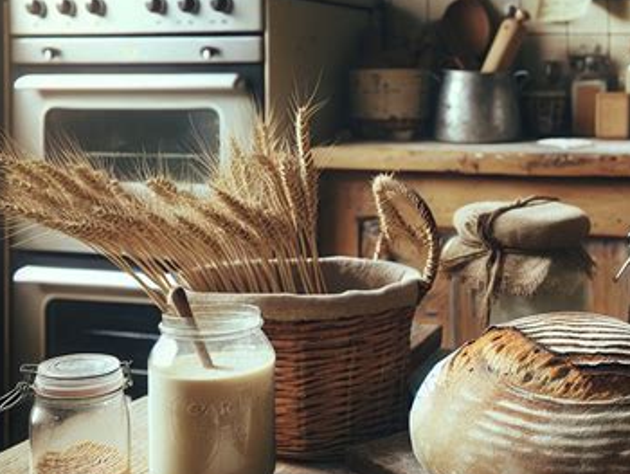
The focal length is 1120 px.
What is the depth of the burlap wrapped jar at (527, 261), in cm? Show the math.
Endpoints: (441, 261), (594, 261)
Actual span ≈ 18.1 cm
Span in pixels = 594 - 441 = 153 px
Depth = focal length · actual span / span in pixels = 1120 · 18.1 / 153 = 132.5 cm
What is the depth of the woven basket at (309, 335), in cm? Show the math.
Endpoints: (202, 299), (419, 194)
Actual span ≈ 24.4 cm
Span in pixels = √((419 - 202)² + (299 - 194)²) = 241 px
Depth = focal length · actual span / span in pixels = 1120 · 24.4 / 241 = 113.4 cm
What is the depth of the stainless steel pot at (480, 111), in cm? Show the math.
Endpoints: (436, 108), (521, 108)
Actual span ≈ 22.6 cm
Span in pixels = 521 - 436 = 85 px
Depth = focal length · actual span / span in pixels = 1120 · 22.6 / 85 = 297.8 cm
